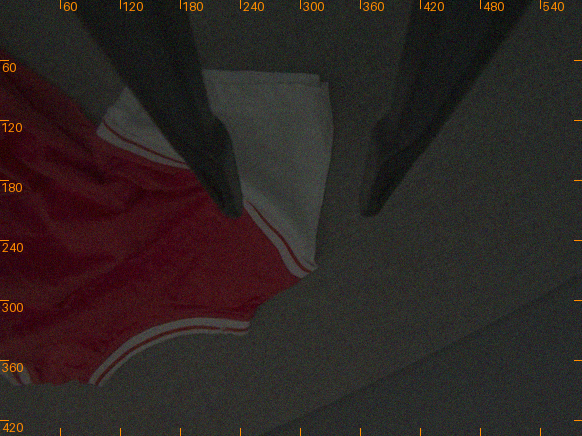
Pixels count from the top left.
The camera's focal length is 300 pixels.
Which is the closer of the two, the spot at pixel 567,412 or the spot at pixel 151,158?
Going with the spot at pixel 151,158.

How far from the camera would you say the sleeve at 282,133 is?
Maybe 19.8 centimeters.

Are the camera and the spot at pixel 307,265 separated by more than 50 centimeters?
No

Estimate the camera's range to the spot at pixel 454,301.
About 24.4 centimeters from the camera.

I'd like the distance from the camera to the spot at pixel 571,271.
Estimated at 23.9 centimeters.

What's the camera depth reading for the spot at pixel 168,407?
I'd estimate 29.8 centimeters.

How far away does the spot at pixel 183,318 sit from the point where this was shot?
Roughly 24.8 centimeters from the viewpoint.

